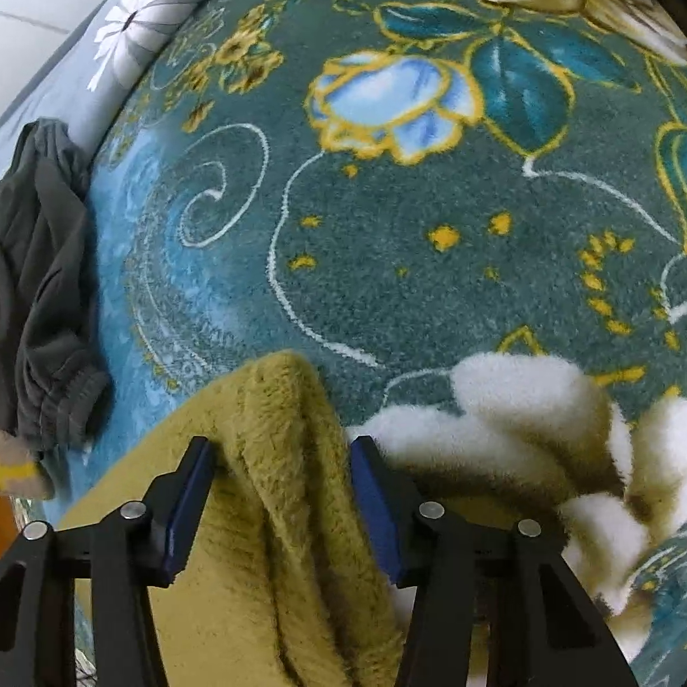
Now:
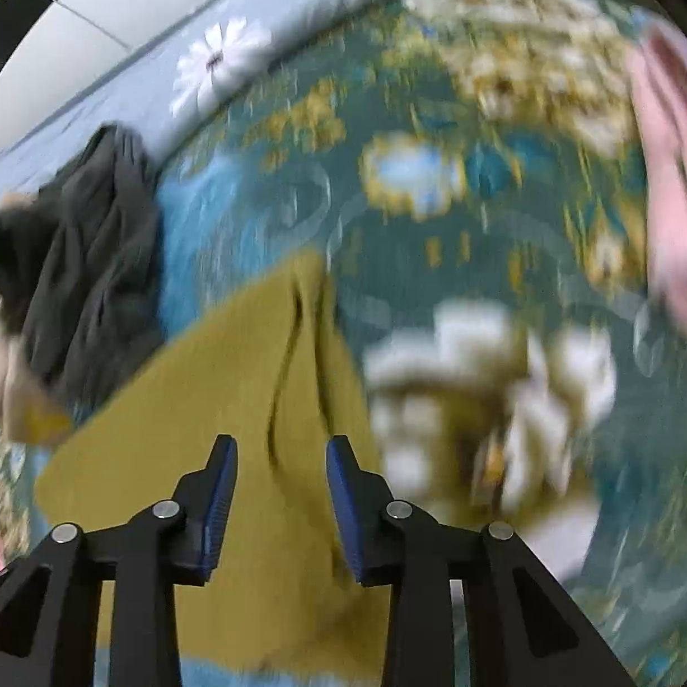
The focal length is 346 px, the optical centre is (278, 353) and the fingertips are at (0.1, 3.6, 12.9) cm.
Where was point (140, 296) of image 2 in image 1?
[72, 330]
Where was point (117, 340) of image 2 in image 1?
[54, 389]
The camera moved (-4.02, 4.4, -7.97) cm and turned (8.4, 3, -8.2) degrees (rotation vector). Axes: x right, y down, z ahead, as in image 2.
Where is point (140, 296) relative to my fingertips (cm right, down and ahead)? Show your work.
Same point in image 1: (72, 330)
Lens distortion: too large to triangulate
Depth ≈ 31.7 cm
Right of the camera ≈ -13.5 cm
Down from the camera ≈ -5.6 cm
From the fingertips = (right, down, depth) - fingertips = (-13.5, -5.6, 31.7) - (0.1, 3.6, 12.9) = (-13.6, -9.2, 18.8) cm
Between the fingers? no
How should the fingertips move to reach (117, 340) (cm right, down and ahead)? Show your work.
Same point in image 1: (54, 389)
Lens distortion: too large to triangulate
Depth ≈ 28.7 cm
Right of the camera ≈ -14.5 cm
Down from the camera ≈ -1.2 cm
From the fingertips = (right, down, depth) - fingertips = (-14.5, -1.2, 28.7) - (0.1, 3.6, 12.9) = (-14.6, -4.8, 15.8) cm
Between the fingers? no
